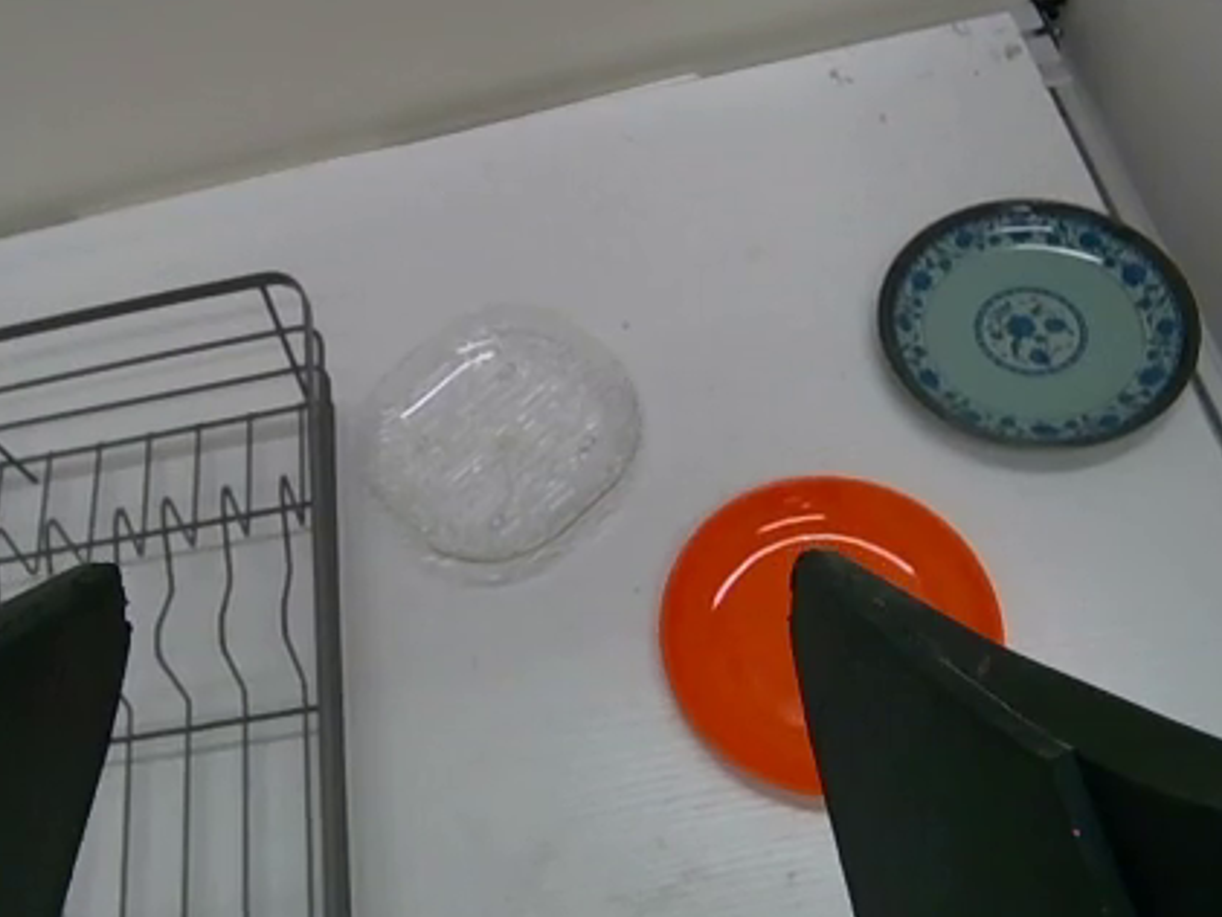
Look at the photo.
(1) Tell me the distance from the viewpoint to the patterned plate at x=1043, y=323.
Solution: 58.9 centimetres.
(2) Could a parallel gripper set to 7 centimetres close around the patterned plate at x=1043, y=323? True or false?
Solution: False.
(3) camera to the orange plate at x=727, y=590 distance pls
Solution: 55.1 centimetres.
